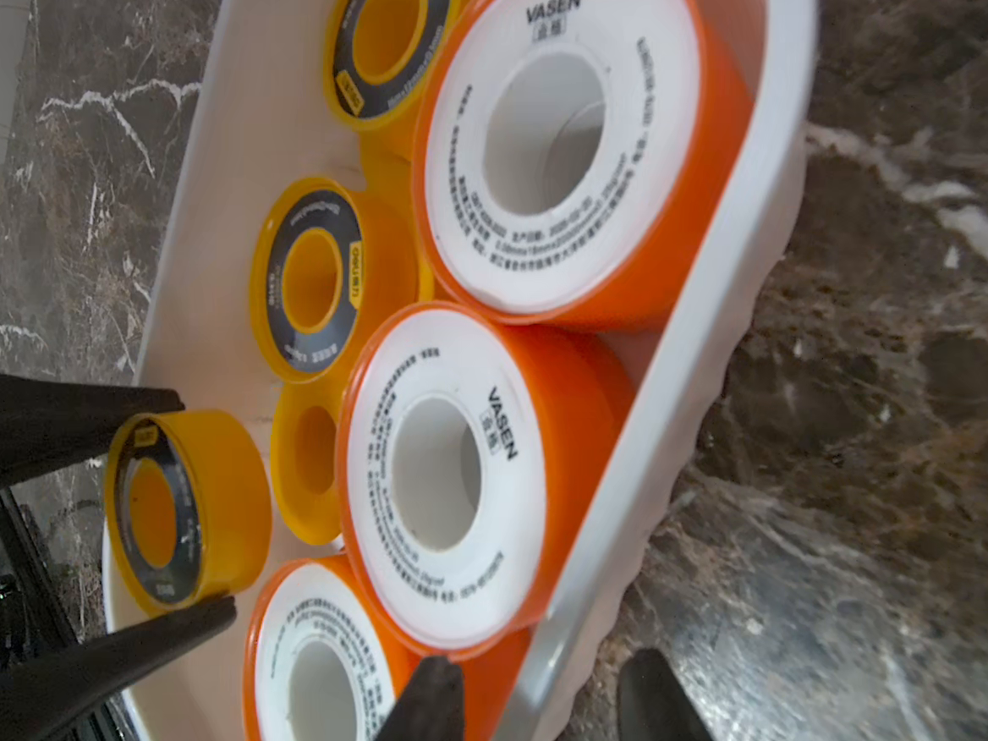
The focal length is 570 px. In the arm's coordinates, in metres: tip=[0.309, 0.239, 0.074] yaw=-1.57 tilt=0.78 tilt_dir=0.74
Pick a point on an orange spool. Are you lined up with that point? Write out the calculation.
Orange spool: at (482, 414)
Where the gripper would land if it went straight down: (542, 681)
Error right in the picture ≈ -0.021 m
Error up in the picture ≈ 0.041 m
Picture right, in the arm's axes = (cos(yaw), sin(yaw)) = (cos(-1.57), sin(-1.57)) = (0.001, -1.000)
Picture up, in the arm's axes = (-sin(yaw), cos(yaw)) = (1.000, 0.001)
Move = error right * picture right + error up * picture up = -0.021 * (0.001, -1.000) + 0.041 * (1.000, 0.001) = (0.041, 0.021) m
Target = tip + move = (0.309, 0.239) + (0.041, 0.021) = (0.350, 0.260) m
Distance to move = sqrt(0.041^2 + 0.021^2) = 0.046 m
Lined up (within 0.02 m)? 0.046 >= 0.02, so no
